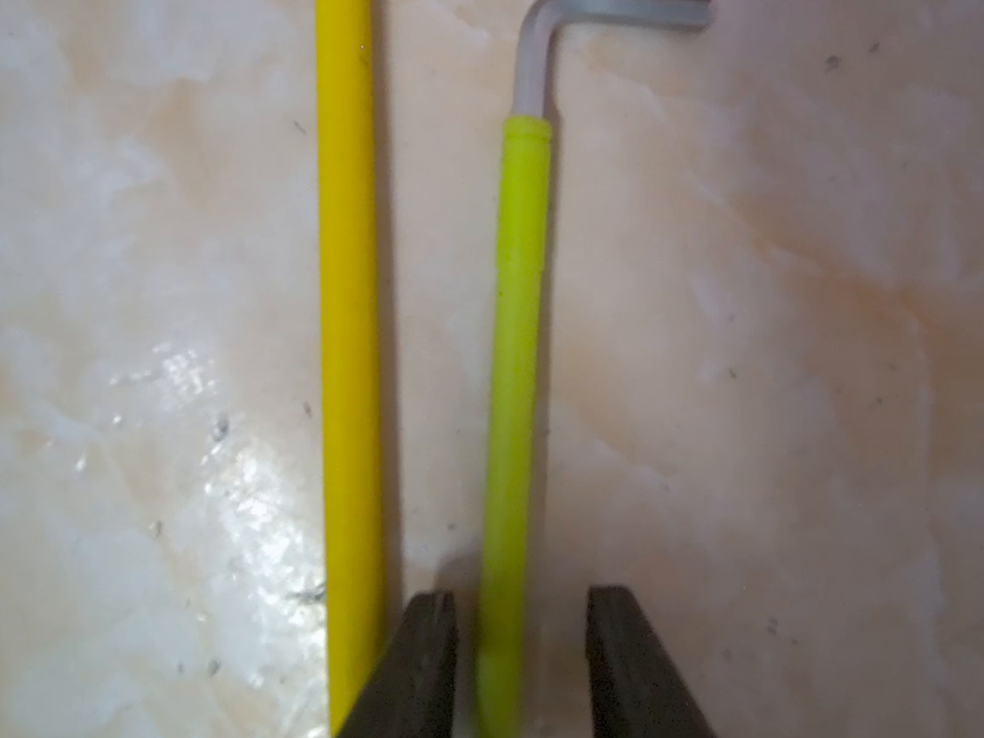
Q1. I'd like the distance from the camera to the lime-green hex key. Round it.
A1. 10 centimeters

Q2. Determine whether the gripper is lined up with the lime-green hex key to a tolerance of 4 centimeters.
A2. no

